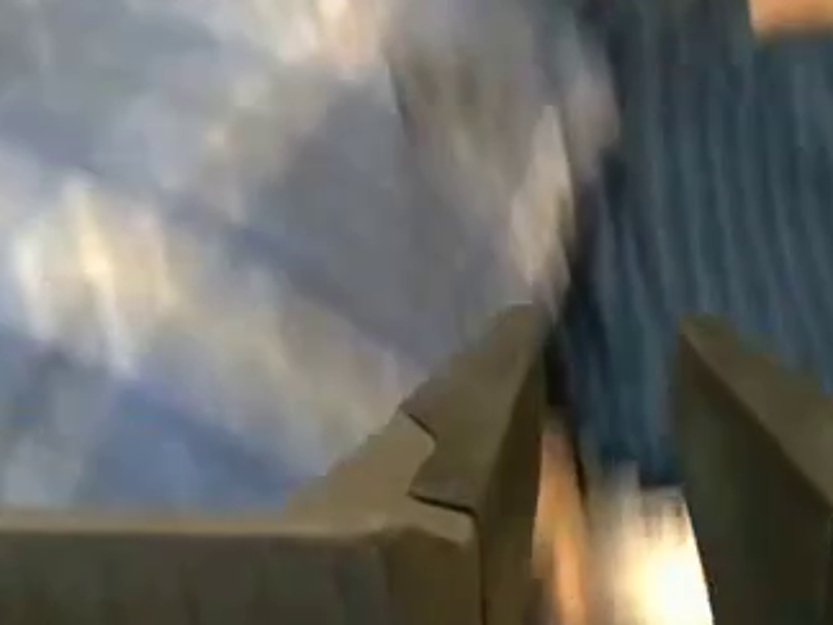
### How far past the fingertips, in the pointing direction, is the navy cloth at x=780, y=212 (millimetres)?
235 millimeters.

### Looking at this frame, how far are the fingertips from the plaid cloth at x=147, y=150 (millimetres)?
245 millimeters.

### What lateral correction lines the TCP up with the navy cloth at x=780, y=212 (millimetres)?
91 millimeters right.

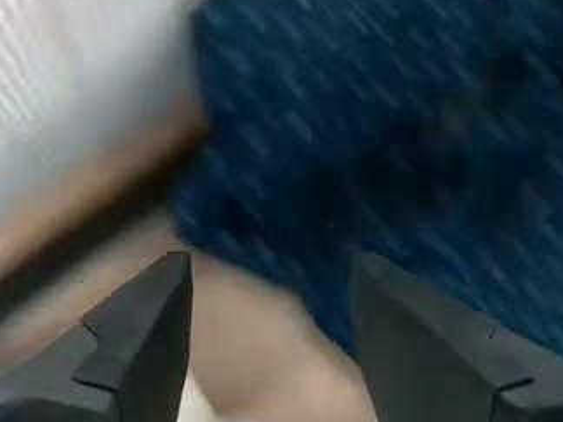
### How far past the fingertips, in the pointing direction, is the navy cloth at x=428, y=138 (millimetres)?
145 millimeters.

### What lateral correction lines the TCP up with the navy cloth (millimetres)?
79 millimeters right.

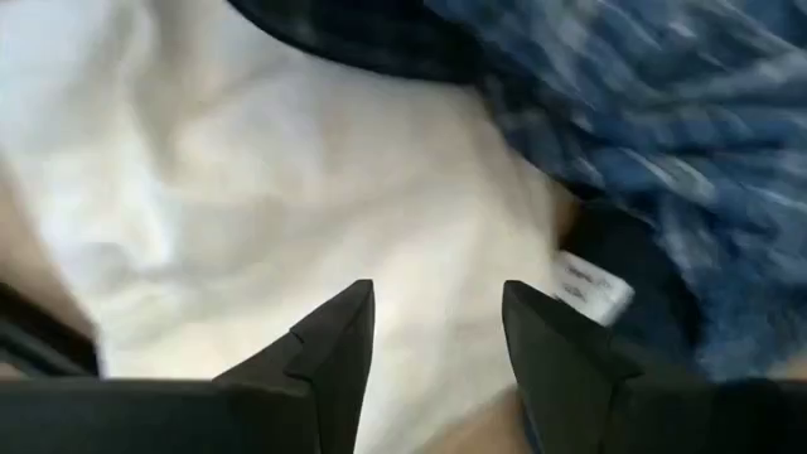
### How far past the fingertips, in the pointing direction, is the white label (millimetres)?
157 millimeters.

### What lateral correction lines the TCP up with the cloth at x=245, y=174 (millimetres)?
75 millimeters left.

